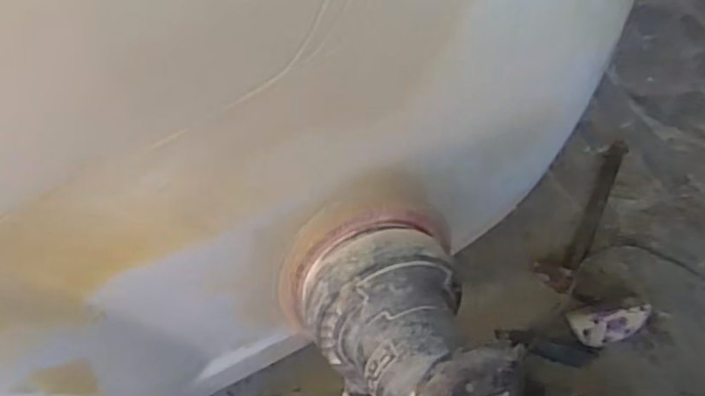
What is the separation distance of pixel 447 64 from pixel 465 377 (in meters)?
0.21

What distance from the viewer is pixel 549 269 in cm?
120.8

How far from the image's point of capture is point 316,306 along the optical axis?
0.47 metres

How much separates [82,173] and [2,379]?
18.2cm

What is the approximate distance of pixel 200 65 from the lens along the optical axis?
38.8 cm

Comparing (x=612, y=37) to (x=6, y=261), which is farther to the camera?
(x=612, y=37)

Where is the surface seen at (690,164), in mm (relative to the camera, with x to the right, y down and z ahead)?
(701, -65, 1434)

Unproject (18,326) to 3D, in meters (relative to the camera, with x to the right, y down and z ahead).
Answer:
(-0.229, 0.090, 0.474)

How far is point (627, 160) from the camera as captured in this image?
1.42 metres

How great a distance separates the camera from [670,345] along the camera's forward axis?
3.751 feet

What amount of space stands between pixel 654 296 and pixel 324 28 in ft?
3.34

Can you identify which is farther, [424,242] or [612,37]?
[612,37]

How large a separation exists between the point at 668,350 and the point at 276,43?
3.278 ft

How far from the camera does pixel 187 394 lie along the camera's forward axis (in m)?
0.68

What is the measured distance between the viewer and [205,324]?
1.996ft

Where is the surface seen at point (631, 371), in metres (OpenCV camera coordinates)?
(0.462, 0.288, 1.109)

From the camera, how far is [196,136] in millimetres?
421

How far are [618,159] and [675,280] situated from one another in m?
0.29

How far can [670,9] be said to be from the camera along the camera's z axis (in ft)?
6.02

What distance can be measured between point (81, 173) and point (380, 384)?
8.56 inches

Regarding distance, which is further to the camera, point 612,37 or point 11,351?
point 612,37
